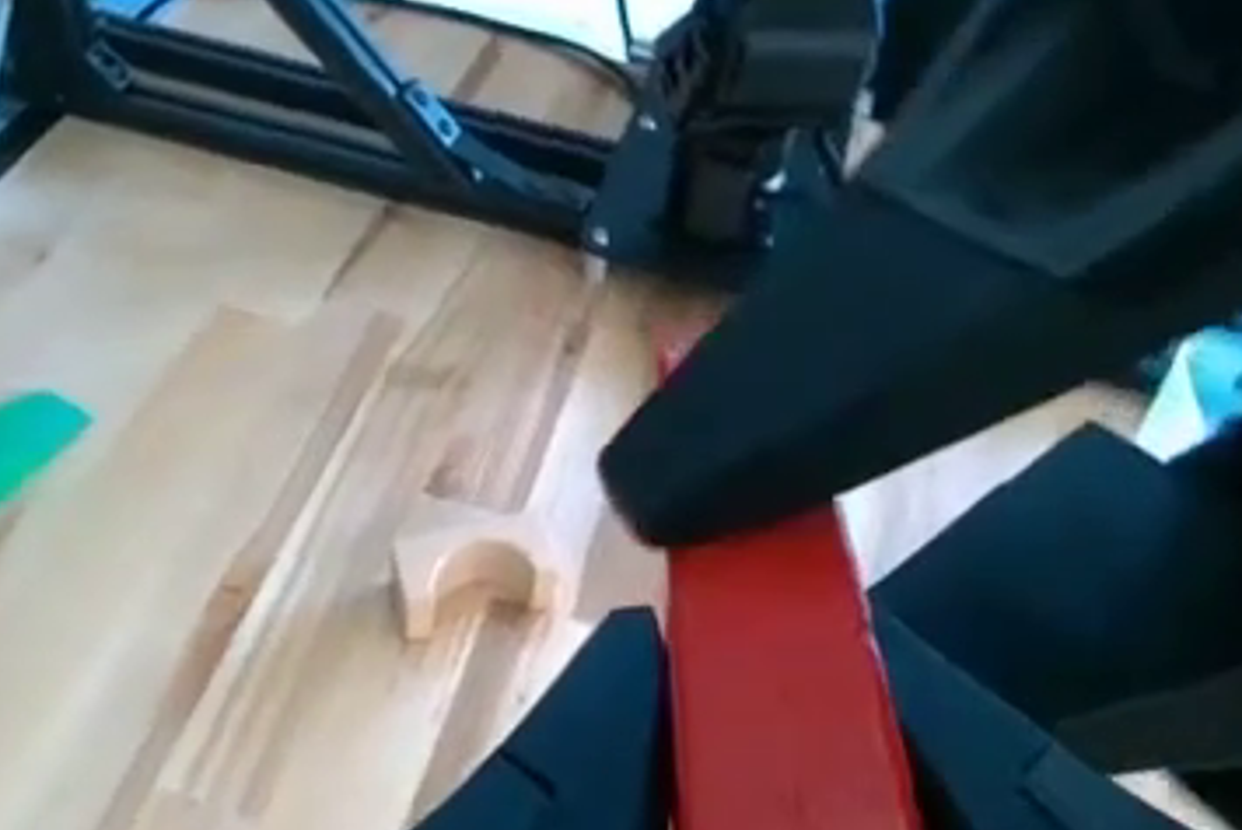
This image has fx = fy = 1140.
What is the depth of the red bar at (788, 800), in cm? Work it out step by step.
True size ≈ 1.5 cm
Endpoints: (678, 804), (912, 796)
Apparent size = √((912 - 678)² + (804 - 796)²) = 234 px
Depth = focal length · true size / apparent size = 1140 · 1.5 / 234 = 7.3 cm
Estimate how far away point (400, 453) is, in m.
0.503
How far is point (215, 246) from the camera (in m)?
0.569
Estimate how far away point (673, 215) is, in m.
0.583
